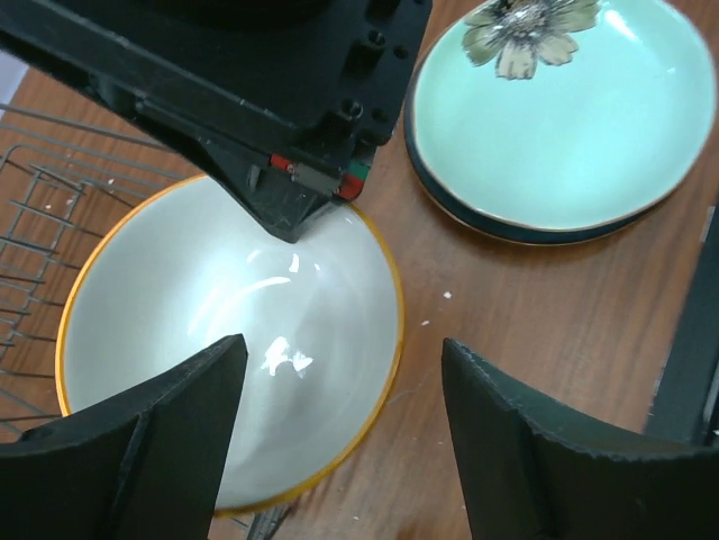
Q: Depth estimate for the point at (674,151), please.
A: 28.6 cm
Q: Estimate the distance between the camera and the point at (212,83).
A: 7.5 cm
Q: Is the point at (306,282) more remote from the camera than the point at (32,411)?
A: No
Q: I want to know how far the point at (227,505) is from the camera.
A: 13.3 cm
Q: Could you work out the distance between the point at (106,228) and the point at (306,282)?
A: 34.6 cm
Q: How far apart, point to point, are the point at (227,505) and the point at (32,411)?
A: 38.2 cm
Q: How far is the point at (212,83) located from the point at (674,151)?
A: 31.5 cm
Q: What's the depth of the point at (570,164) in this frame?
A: 30.7 cm
